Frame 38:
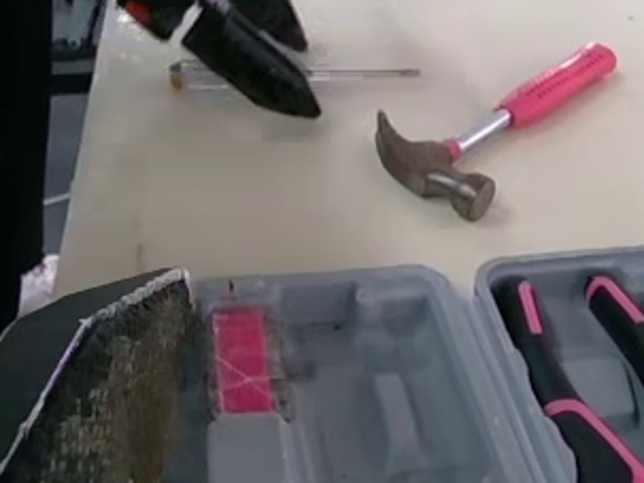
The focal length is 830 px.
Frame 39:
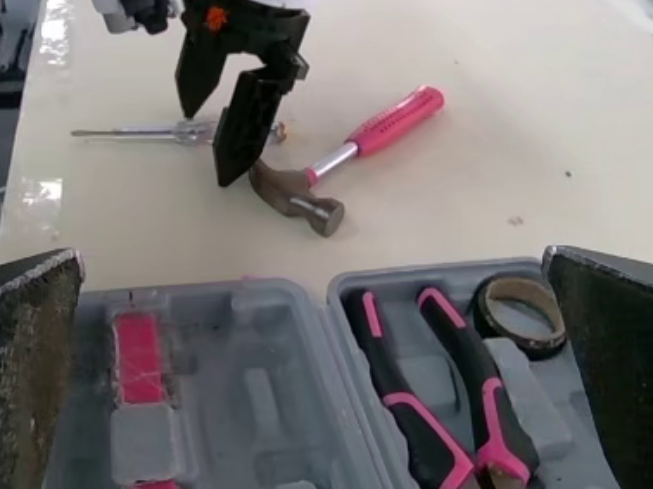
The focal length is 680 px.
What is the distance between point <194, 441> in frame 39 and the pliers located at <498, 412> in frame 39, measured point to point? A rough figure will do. 0.12 meters
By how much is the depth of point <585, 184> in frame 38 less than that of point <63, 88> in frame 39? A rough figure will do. 0.07 meters
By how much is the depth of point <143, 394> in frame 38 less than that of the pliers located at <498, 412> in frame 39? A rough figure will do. 0.18 meters
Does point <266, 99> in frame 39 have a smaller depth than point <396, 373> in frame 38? No
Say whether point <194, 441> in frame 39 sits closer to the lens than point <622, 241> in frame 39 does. Yes
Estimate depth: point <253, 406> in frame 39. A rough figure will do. 0.26 meters
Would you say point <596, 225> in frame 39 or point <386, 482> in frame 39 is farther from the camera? Point <596, 225> in frame 39
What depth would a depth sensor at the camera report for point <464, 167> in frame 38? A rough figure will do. 0.38 meters
